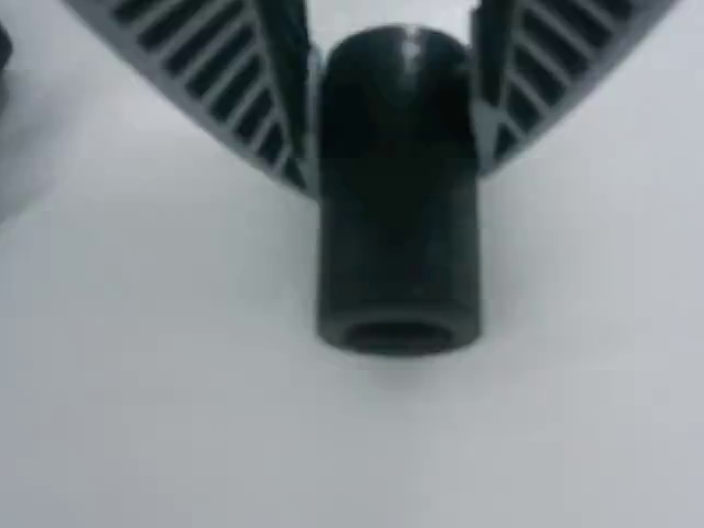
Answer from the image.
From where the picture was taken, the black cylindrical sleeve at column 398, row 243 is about 81 mm away.
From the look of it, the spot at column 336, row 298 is 84 mm from the camera.
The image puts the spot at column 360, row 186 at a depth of 84 mm.
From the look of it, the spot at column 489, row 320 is 131 mm from the camera.
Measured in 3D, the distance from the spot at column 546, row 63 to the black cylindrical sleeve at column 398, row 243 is 33 mm.
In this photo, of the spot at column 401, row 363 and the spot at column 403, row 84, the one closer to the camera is the spot at column 403, row 84.
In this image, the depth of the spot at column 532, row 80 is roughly 70 mm.
